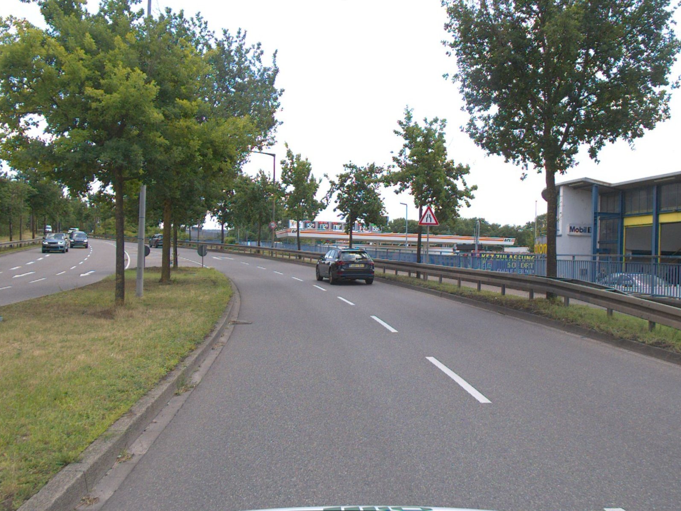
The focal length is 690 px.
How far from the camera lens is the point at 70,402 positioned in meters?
6.13

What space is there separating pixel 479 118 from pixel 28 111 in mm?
11153

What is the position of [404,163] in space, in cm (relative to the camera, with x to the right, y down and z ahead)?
(263, -362, 2842)

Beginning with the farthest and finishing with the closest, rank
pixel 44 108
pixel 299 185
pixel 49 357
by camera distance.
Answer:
pixel 299 185 → pixel 44 108 → pixel 49 357

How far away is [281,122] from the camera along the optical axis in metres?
28.3

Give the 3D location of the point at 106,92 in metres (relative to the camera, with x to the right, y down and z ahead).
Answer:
(-4.68, -3.11, 13.72)

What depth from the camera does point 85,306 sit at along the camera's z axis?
1624 cm

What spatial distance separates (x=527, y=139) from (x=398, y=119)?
11.4 m

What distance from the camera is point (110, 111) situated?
16.0 meters

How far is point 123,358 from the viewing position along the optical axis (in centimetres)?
863

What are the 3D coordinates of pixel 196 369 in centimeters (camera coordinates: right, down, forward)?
(-179, 135, 853)

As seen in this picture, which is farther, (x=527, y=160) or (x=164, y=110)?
(x=527, y=160)

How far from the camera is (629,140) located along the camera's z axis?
15.7 meters

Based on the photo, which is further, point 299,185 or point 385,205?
point 299,185

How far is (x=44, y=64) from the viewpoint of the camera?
44.0ft

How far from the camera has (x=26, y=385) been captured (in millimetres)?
7090

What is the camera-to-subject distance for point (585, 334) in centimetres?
1213

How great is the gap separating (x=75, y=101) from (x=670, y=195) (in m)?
30.7

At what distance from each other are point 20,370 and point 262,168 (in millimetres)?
58019

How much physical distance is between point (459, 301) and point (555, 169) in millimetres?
4398

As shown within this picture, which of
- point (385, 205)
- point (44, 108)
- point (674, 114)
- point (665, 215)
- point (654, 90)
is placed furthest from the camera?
point (385, 205)

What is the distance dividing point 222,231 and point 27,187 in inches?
787

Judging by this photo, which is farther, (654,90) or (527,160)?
(527,160)
